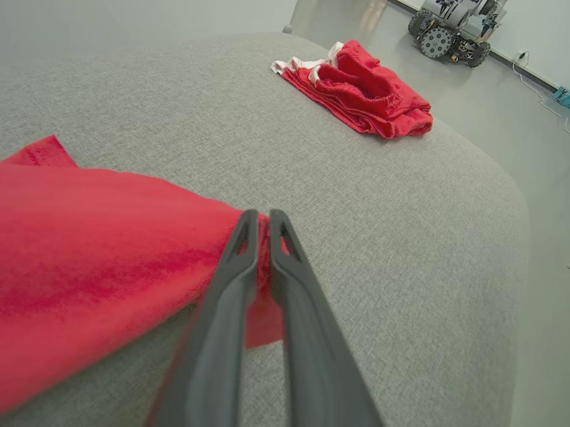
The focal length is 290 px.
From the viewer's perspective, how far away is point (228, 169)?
0.690 ft

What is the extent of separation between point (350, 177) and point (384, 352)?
0.143 metres

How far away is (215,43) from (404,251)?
340mm

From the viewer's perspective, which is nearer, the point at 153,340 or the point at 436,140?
the point at 153,340

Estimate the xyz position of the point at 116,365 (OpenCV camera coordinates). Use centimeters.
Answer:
(-7.0, 6.3, 11.4)

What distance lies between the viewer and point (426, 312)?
207mm

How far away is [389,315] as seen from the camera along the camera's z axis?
7.54 inches

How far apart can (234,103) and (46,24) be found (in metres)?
0.438

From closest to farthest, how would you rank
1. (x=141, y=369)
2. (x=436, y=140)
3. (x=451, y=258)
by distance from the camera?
(x=141, y=369) < (x=451, y=258) < (x=436, y=140)

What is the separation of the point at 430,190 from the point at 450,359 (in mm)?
164

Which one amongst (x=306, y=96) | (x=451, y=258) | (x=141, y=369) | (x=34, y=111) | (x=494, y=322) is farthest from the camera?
(x=306, y=96)

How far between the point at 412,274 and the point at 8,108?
31.1 cm

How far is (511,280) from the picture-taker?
26.8 centimetres

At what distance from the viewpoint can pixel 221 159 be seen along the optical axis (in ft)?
0.701

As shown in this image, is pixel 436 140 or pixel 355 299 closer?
pixel 355 299

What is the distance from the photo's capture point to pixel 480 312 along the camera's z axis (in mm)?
229

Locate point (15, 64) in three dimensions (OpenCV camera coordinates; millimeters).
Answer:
(-229, -127, 212)

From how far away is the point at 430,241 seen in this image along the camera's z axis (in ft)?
0.836

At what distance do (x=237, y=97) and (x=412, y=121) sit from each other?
204 mm

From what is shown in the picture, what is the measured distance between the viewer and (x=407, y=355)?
7.11 inches

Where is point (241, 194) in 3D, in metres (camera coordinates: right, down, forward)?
(-0.030, -0.014, 0.199)

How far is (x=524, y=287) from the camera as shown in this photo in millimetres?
271

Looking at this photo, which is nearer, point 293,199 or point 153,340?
point 153,340
